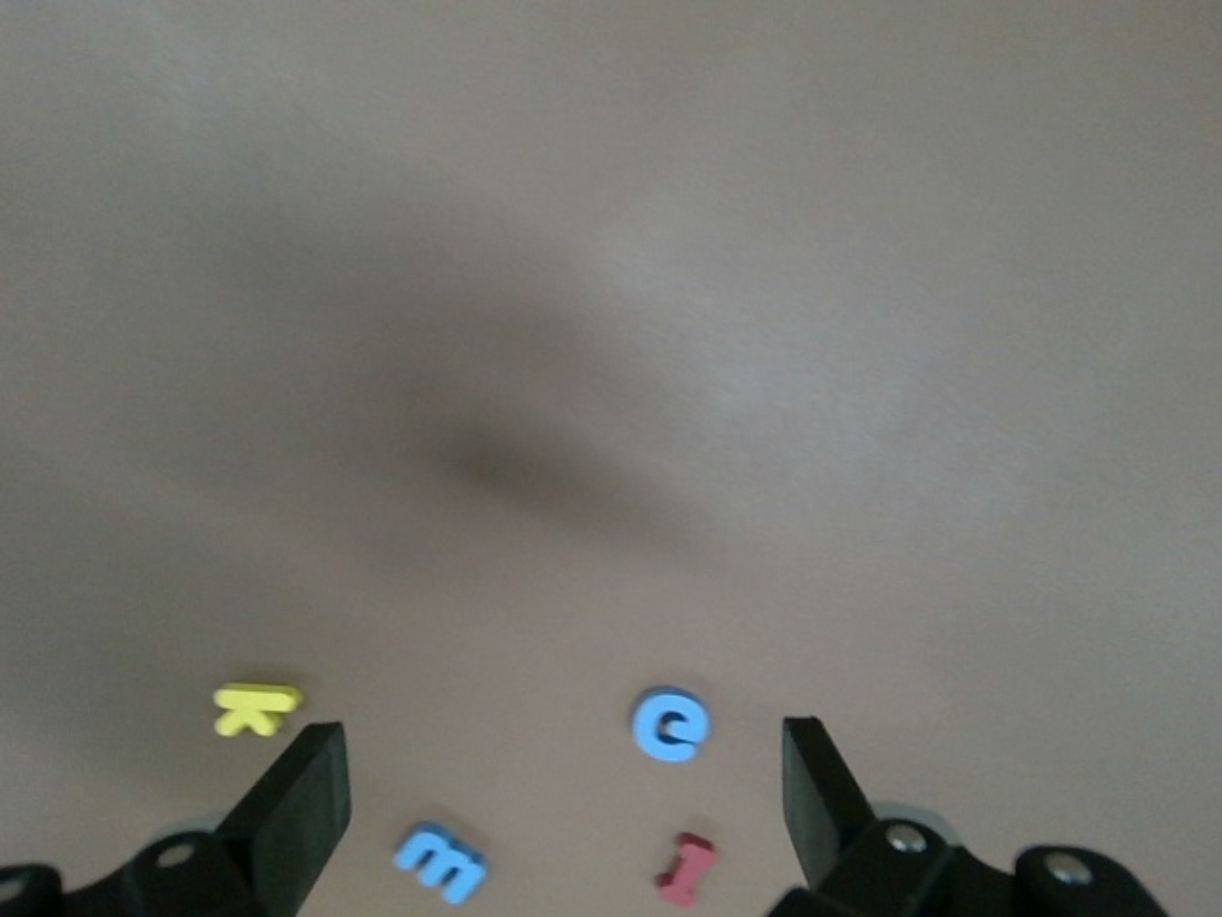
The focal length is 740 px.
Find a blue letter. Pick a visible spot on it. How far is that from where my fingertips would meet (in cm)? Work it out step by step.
Where the fingertips would meet: at (566, 730), depth ≈ 16.4 cm
Blue letter: at (673, 721), depth ≈ 32.2 cm
Ahead = object depth - fingertip depth = 32.2 - 16.4 = 15.8 cm
Right of the fingertips ≈ 3.6 cm
Down from the fingertips ≈ 5.4 cm
Distance = sqrt(ahead^2 + right^2 + down^2) = sqrt(15.8^2 + 3.6^2 + 5.4^2) = 17.1 cm
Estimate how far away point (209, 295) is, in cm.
29.8
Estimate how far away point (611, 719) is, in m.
0.329
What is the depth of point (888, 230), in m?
0.292
